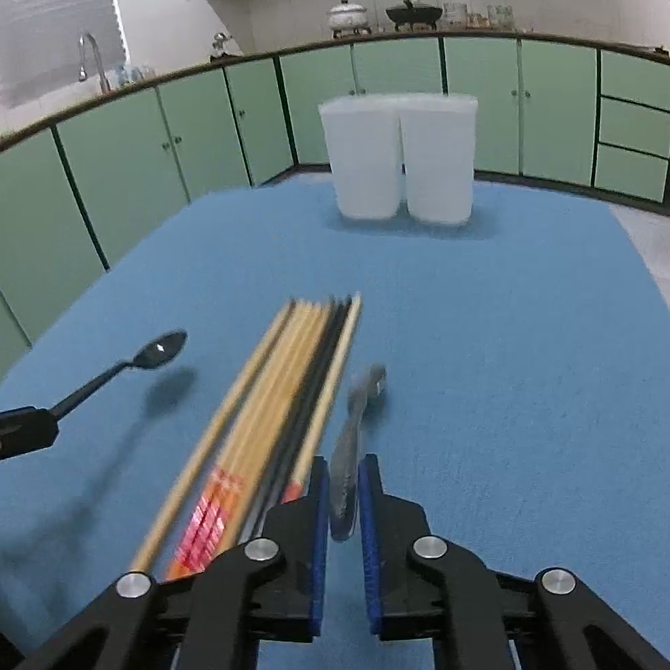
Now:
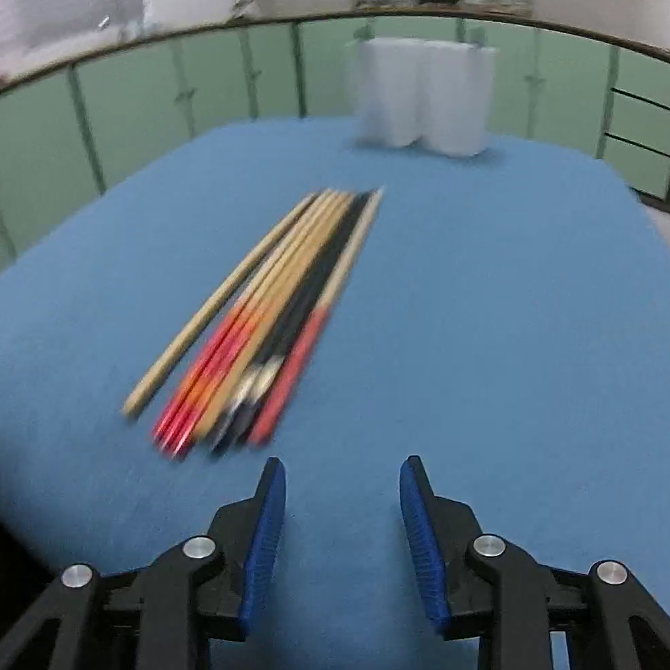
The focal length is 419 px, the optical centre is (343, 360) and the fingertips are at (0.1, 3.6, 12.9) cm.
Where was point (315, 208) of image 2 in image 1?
[294, 324]
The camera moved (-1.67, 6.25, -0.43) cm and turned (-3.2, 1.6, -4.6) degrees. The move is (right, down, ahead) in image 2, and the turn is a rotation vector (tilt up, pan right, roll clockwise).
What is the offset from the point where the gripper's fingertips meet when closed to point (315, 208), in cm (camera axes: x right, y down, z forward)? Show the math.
Match in image 1: (294, 324)
Lens distortion: too large to triangulate
Depth ≈ 29.5 cm
Right of the camera ≈ -2.0 cm
Down from the camera ≈ -11.3 cm
From the fingertips = (right, down, depth) - fingertips = (-2.0, -11.3, 29.5) - (0.1, 3.6, 12.9) = (-2.1, -14.9, 16.6) cm
Between the fingers? no
